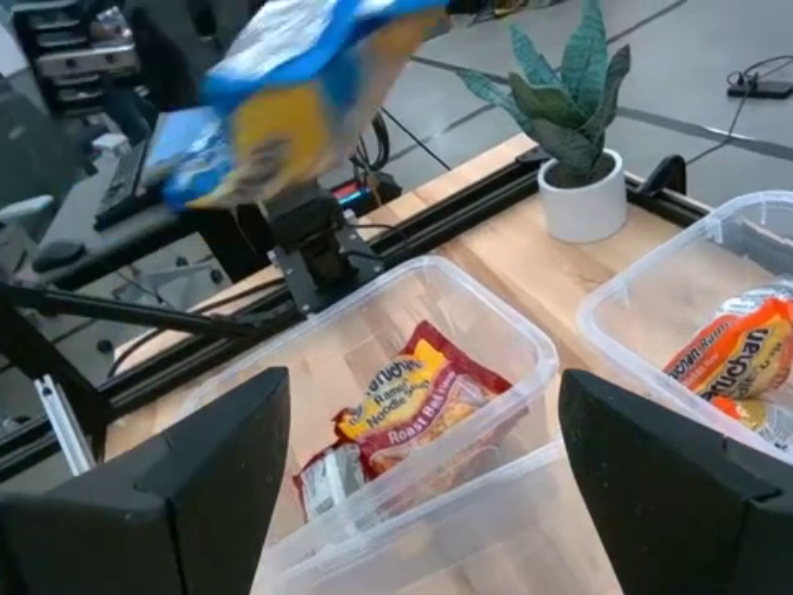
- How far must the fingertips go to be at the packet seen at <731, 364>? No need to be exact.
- The fingertips are 33 cm from the packet seen at <731, 364>.
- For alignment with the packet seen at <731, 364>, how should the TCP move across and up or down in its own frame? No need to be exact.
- To center the packet seen at <731, 364> on the tool axis, the gripper moves 22 cm right and 11 cm down.
